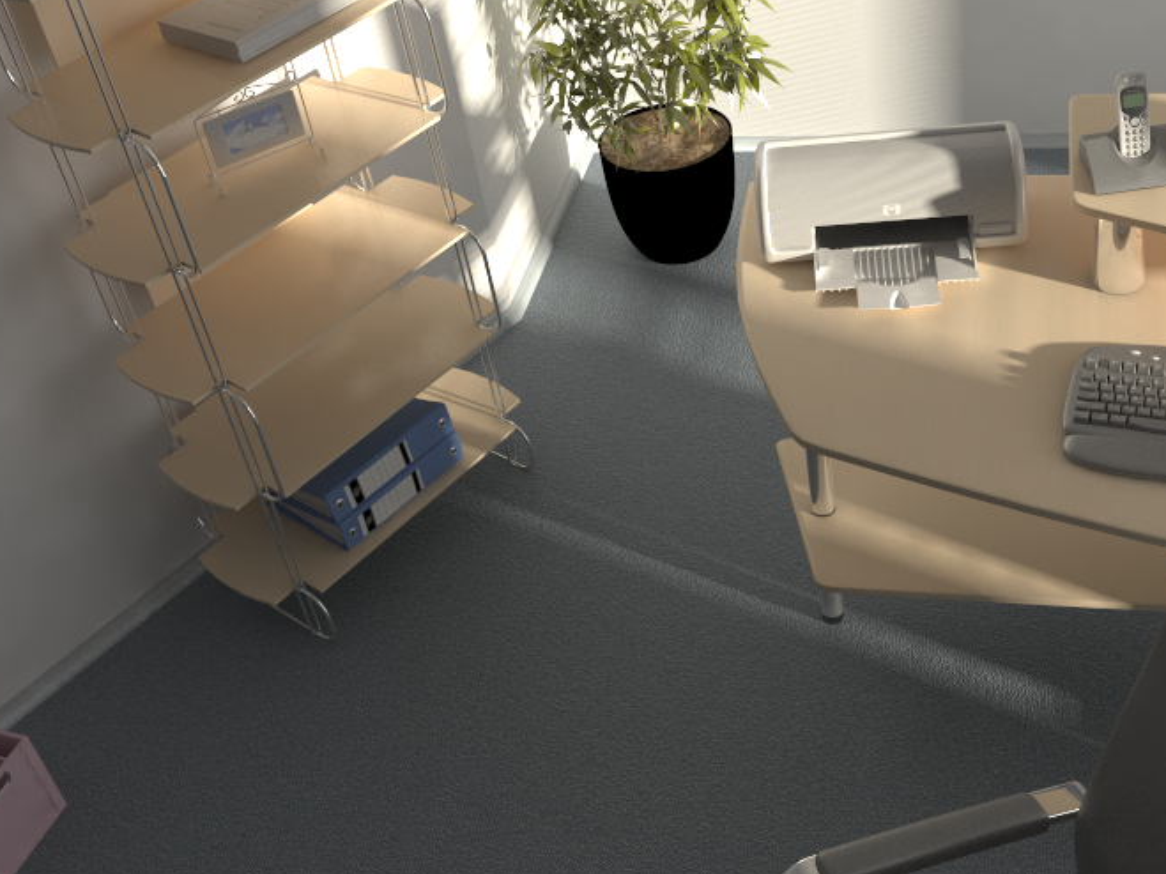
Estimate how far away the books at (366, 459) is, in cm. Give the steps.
Endpoints: (299, 515), (442, 402)
True size ≈ 36.8 cm
Apparent size = √((442 − 299)² + (515 − 402)²) = 182 px
Focal length ≈ 1570 px
Depth = focal length × true size / apparent size = 1570 × 36.8 / 182 = 317.5 cm
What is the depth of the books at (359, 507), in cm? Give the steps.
Endpoints: (285, 512), (460, 441)
True size ≈ 38.5 cm
Apparent size = √((460 − 285)² + (512 − 441)²) = 189 px
Depth = focal length × true size / apparent size = 1570 × 38.5 / 189 = 319.8 cm
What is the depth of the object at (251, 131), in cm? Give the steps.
Endpoints: (201, 148), (308, 110)
True size ≈ 19.6 cm
Apparent size = √((308 − 201)² + (148 − 110)²) = 114 px
Depth = focal length × true size / apparent size = 1570 × 19.6 / 114 = 269.9 cm
